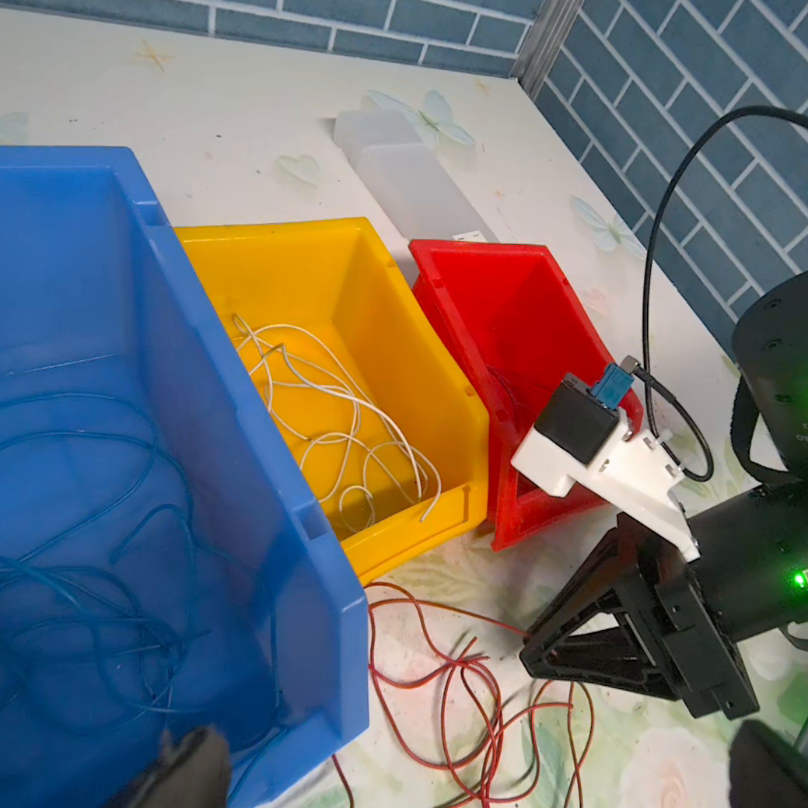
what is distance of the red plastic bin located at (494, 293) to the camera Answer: Around 38.7 cm.
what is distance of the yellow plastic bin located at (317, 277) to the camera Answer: Around 31.3 cm.
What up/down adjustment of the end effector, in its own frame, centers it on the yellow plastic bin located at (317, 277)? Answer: 2.5 cm up.
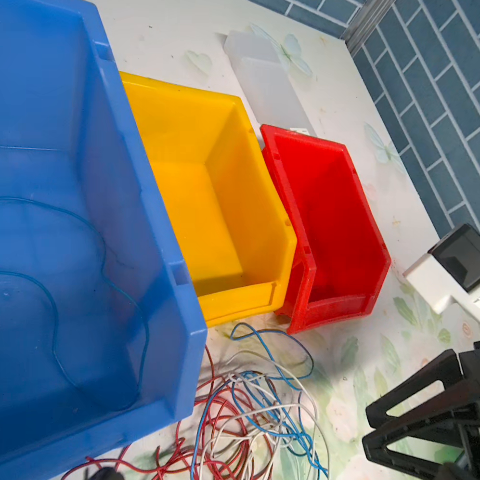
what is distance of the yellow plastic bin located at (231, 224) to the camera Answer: Around 32.4 cm.
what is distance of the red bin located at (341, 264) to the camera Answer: Around 37.6 cm.
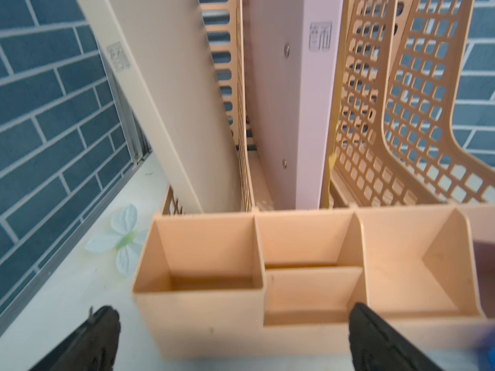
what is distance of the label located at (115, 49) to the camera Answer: Around 13.6 cm.
